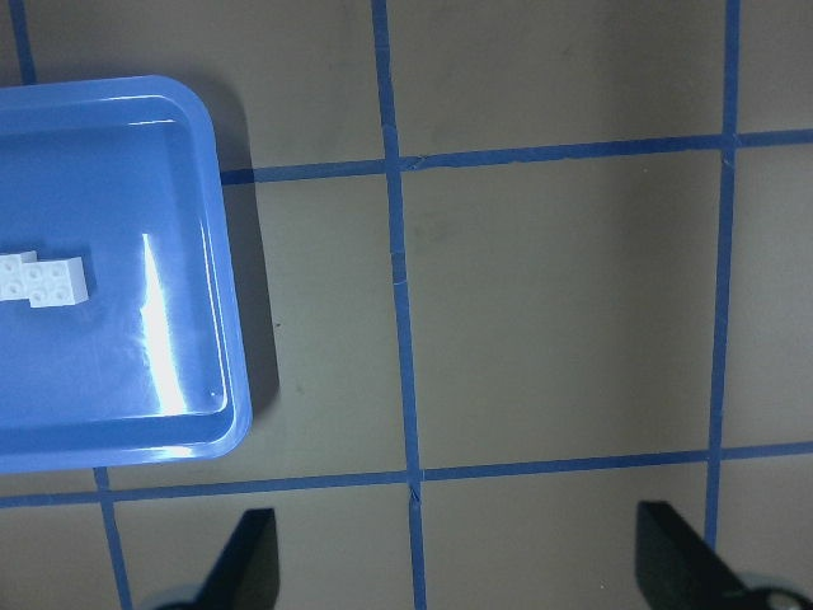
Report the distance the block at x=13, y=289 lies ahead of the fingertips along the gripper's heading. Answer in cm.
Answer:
25.7 cm
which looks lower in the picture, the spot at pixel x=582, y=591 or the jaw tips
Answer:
the spot at pixel x=582, y=591
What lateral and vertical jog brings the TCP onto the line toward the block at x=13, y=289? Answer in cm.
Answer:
left by 29.0 cm, then up by 4.1 cm
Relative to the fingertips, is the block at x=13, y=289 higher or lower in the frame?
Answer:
higher
